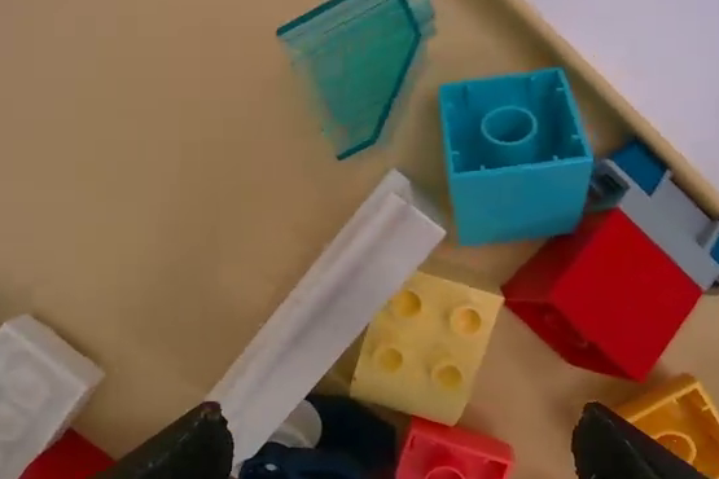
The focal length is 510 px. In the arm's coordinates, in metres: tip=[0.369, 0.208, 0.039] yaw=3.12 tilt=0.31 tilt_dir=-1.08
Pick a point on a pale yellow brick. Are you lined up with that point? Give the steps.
Pale yellow brick: pixel (426, 346)
Spot straight below the gripper: (424, 347)
Offset right in the picture ~ 0.001 m
Offset up in the picture ~ 0.000 m
Picture right, in the arm's axes = (cos(yaw), sin(yaw)) = (cos(3.12), sin(3.12)) = (-1.000, 0.022)
Picture up, in the arm's axes = (-sin(yaw), cos(yaw)) = (-0.022, -1.000)
Move = offset right * picture right + offset up * picture up = 0.001 * (-1.000, 0.022) + 0.000 * (-0.022, -1.000) = (-0.001, 0.000) m
New position = tip + move = (0.369, 0.208) + (-0.001, 0.000) = (0.368, 0.208) m
Distance to move = sqrt((-0.001)**2 + 0.000**2) = 0.001 m
Lined up (within 0.02 m)? 0.001 < 0.02, so yes
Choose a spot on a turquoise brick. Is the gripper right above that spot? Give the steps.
Turquoise brick: pixel (513, 153)
Spot straight below the gripper: (424, 347)
Offset right in the picture ~ 0.022 m
Offset up in the picture ~ 0.050 m
Picture right, in the arm's axes = (cos(yaw), sin(yaw)) = (cos(3.12), sin(3.12)) = (-1.000, 0.022)
Picture up, in the arm's axes = (-sin(yaw), cos(yaw)) = (-0.022, -1.000)
Move = offset right * picture right + offset up * picture up = 0.022 * (-1.000, 0.022) + 0.050 * (-0.022, -1.000) = (-0.023, -0.050) m
New position = tip + move = (0.369, 0.208) + (-0.023, -0.050) = (0.346, 0.158) m
Distance to move = sqrt((-0.023)**2 + (-0.050)**2) = 0.055 m
Lined up (within 0.02 m)? 0.055 >= 0.02, so no
